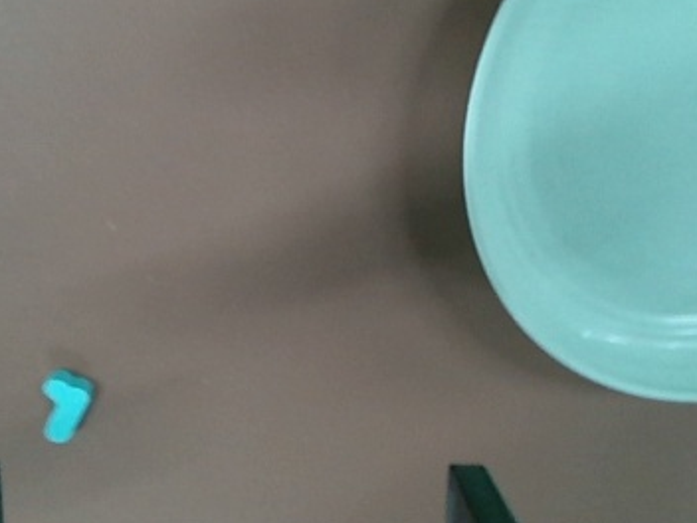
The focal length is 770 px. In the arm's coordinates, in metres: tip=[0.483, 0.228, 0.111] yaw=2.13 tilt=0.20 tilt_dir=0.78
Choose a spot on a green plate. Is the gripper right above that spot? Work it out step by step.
Green plate: pixel (688, 121)
Where the gripper would land: (233, 273)
Error right in the image ≈ 0.156 m
Error up in the image ≈ 0.051 m
Image right, in the arm's axes = (cos(yaw), sin(yaw)) = (cos(2.13), sin(2.13)) = (-0.531, 0.848)
Image up, in the arm's axes = (-sin(yaw), cos(yaw)) = (-0.848, -0.531)
Move = error right × image right + error up × image up = 0.156 × (-0.531, 0.848) + 0.051 × (-0.848, -0.531) = (-0.126, 0.105) m
Goal = tip + move = (0.483, 0.228) + (-0.126, 0.105) = (0.357, 0.333) m
Distance to move = √((-0.126)² + 0.105²) = 0.164 m
Lined up (within 0.02 m)? 0.164 ≥ 0.02, so no
